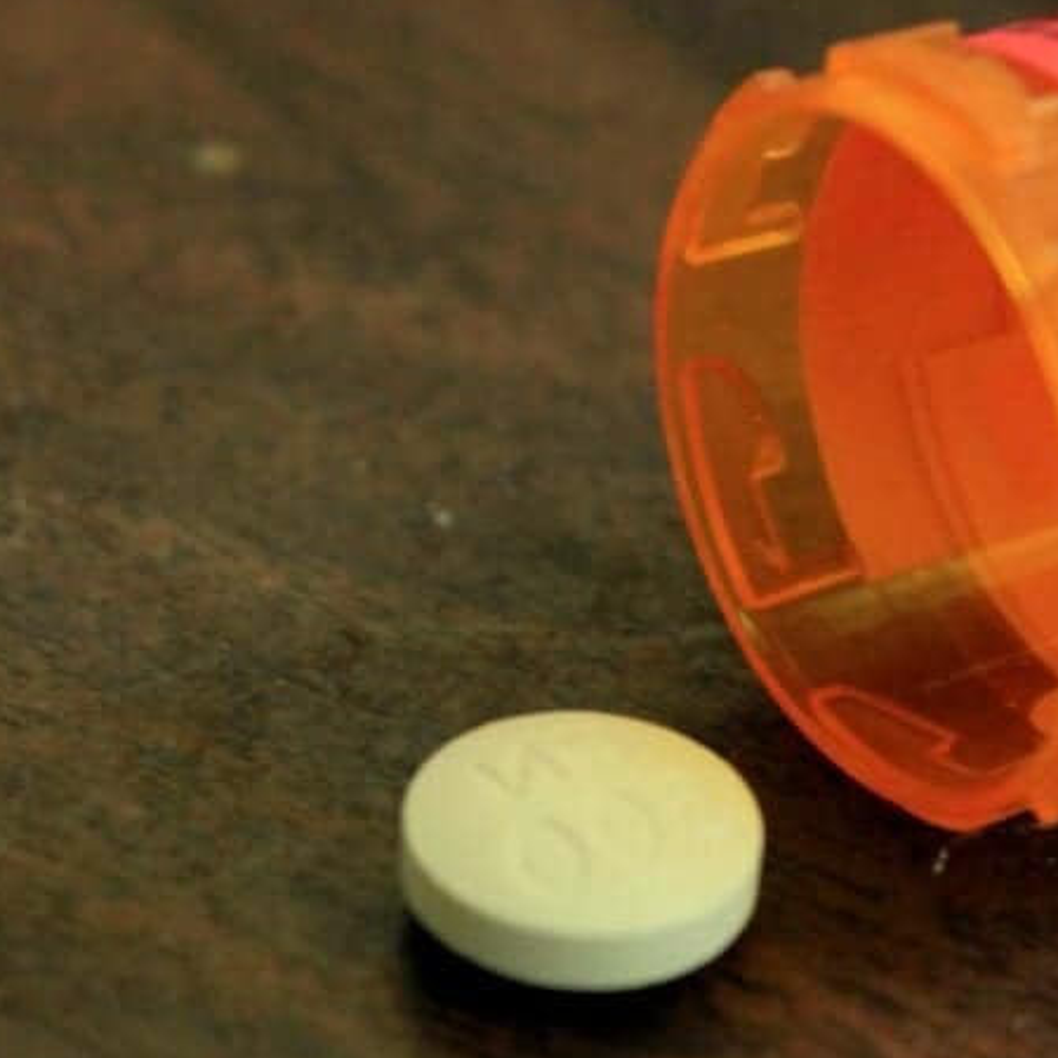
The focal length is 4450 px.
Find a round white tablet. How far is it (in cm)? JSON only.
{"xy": [580, 849], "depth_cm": 14.9}
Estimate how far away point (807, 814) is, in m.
0.158
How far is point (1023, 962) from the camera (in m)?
0.153
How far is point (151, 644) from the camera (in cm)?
16.1
